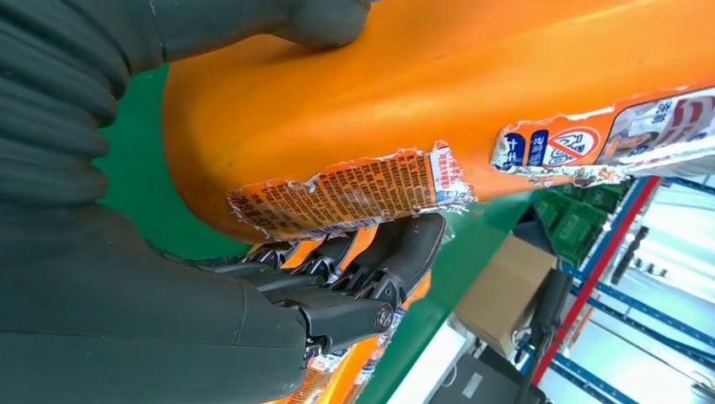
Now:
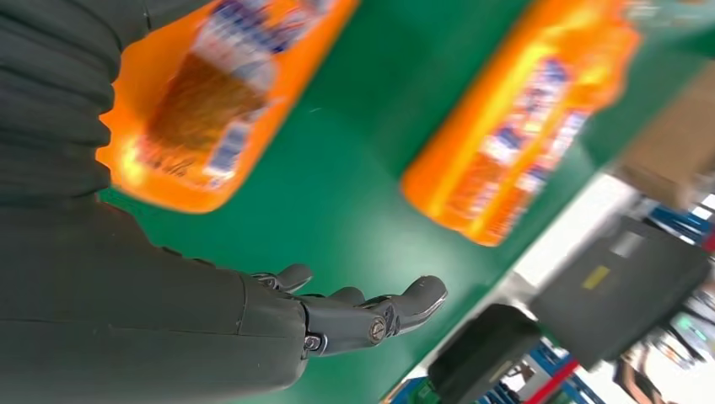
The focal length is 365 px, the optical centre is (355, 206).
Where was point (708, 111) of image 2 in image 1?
[511, 278]
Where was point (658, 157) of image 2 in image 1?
[482, 315]
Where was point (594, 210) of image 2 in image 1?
[440, 363]
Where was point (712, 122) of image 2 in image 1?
[514, 287]
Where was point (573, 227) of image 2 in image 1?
[423, 382]
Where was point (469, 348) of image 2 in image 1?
out of view
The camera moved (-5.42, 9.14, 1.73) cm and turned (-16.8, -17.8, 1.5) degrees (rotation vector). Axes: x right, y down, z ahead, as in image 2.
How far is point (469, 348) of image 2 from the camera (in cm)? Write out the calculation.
In image 1: out of view, so can't triangulate
Depth ≈ 77.3 cm
